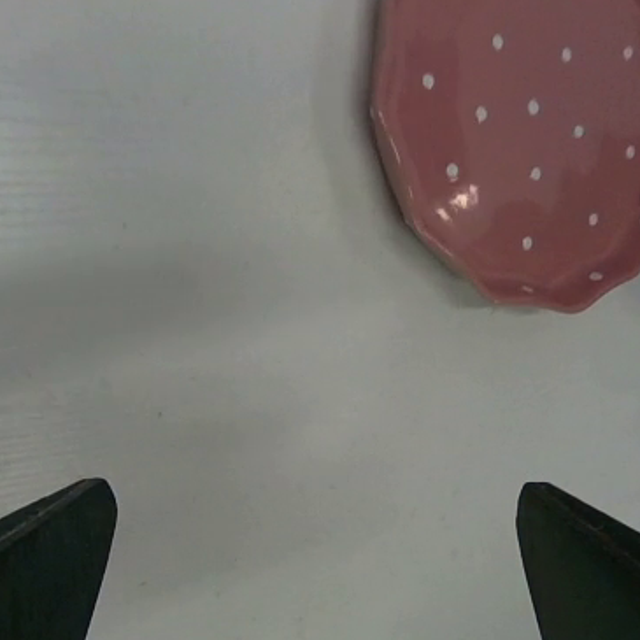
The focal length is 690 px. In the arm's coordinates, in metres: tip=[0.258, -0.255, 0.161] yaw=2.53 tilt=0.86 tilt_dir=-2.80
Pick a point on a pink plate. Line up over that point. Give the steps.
Pink plate: pixel (532, 106)
Spot straight below the gripper: (123, 393)
Gap right in the image ≈ 0.195 m
Gap up in the image ≈ 0.123 m
Image right, in the arm's axes = (cos(yaw), sin(yaw)) = (cos(2.53), sin(2.53)) = (-0.819, 0.574)
Image up, in the arm's axes = (-sin(yaw), cos(yaw)) = (-0.574, -0.819)
Move = gap right * image right + gap up * image up = 0.195 * (-0.819, 0.574) + 0.123 * (-0.574, -0.819) = (-0.230, 0.011) m
New position = tip + move = (0.258, -0.255) + (-0.230, 0.011) = (0.028, -0.244) m
Length of the move = sqrt((-0.230)^2 + 0.011^2) = 0.230 m
Already lined up (within 0.02 m)? 0.230 >= 0.02, so no
